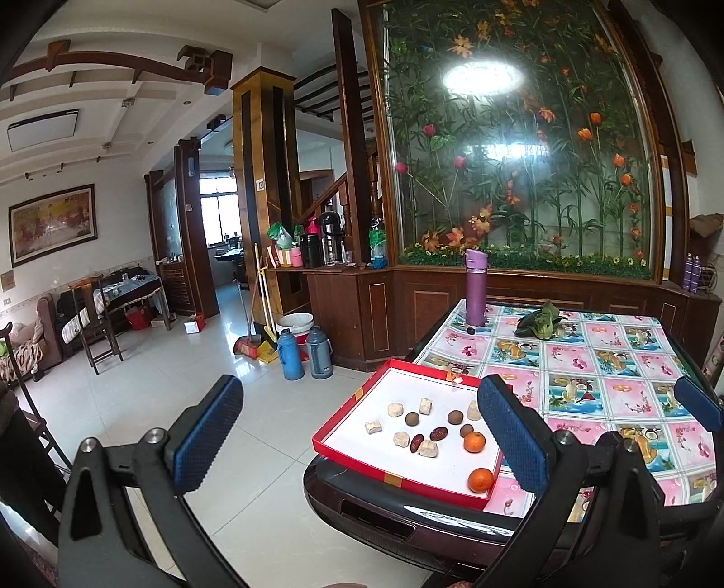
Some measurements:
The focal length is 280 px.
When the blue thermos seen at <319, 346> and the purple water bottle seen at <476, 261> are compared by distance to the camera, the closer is the purple water bottle.
